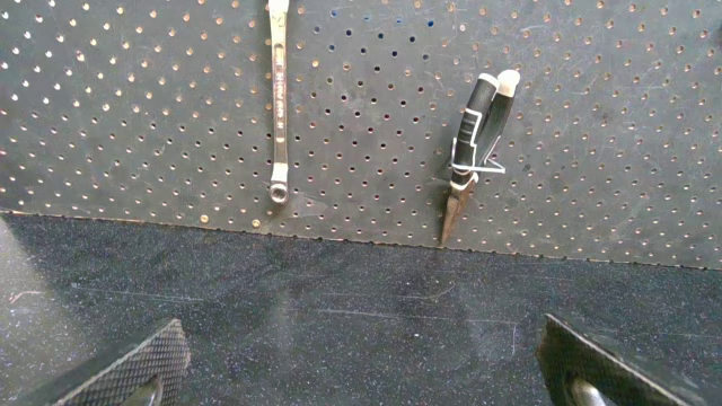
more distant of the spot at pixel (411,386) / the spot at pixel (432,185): the spot at pixel (432,185)
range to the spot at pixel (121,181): 35.4 cm
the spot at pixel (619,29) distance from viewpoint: 28.5 cm
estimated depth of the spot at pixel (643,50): 29.1 cm
